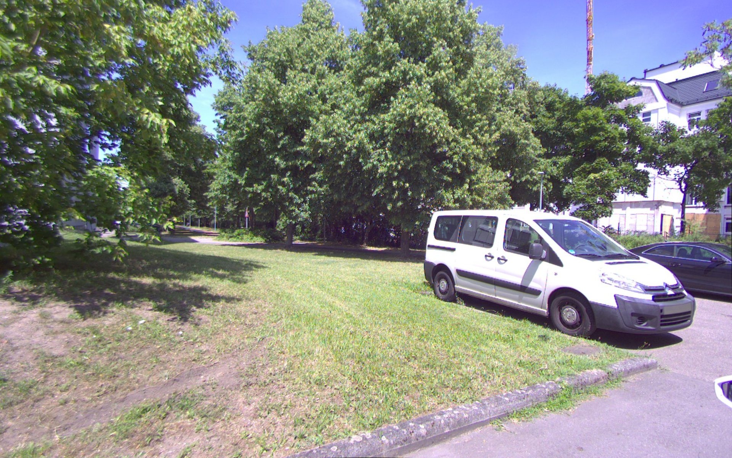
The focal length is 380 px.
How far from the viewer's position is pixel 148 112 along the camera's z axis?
11.9 ft

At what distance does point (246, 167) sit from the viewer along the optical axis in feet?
64.2

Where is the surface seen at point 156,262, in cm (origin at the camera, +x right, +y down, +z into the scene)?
(-375, 52, 663)

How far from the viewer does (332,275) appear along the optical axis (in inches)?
346

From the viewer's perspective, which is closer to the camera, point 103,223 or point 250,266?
point 103,223

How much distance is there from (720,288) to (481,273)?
667 centimetres

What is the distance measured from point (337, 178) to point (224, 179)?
780 cm

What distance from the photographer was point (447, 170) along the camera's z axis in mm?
16028

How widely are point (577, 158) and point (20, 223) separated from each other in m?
23.8

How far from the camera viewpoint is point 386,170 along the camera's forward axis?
574 inches

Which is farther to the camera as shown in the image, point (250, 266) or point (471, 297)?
point (471, 297)

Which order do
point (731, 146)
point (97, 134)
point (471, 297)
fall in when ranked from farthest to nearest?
point (731, 146)
point (471, 297)
point (97, 134)

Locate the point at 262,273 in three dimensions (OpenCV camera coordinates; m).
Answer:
(-2.07, 0.77, 7.28)

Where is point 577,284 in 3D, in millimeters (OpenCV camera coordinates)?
(2994, 730, 5393)

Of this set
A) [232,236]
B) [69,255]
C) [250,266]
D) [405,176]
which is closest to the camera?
[69,255]

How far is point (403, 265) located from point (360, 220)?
18425 mm

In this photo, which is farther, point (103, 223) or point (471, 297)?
point (471, 297)

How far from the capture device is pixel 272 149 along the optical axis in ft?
61.1

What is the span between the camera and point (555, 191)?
22369 millimetres

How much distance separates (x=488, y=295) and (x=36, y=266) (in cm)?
680

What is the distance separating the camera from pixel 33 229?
4718 millimetres

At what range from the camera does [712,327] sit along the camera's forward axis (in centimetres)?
627

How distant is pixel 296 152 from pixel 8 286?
50.7 ft
